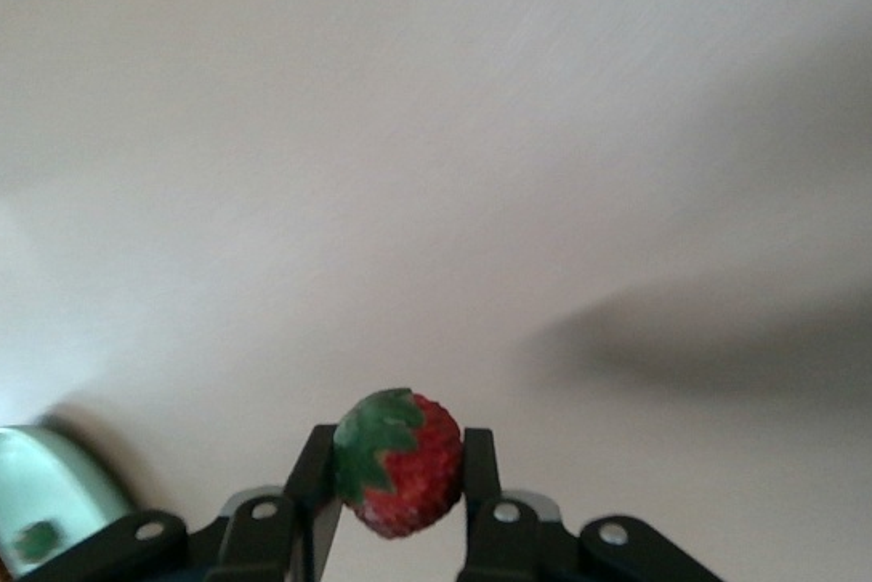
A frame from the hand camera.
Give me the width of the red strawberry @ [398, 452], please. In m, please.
Close to 0.028 meters.

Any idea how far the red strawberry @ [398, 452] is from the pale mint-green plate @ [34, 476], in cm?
Around 43.2 centimeters.

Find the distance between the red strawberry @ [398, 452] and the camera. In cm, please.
13.5 centimeters.

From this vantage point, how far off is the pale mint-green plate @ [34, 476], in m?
About 0.437 meters.

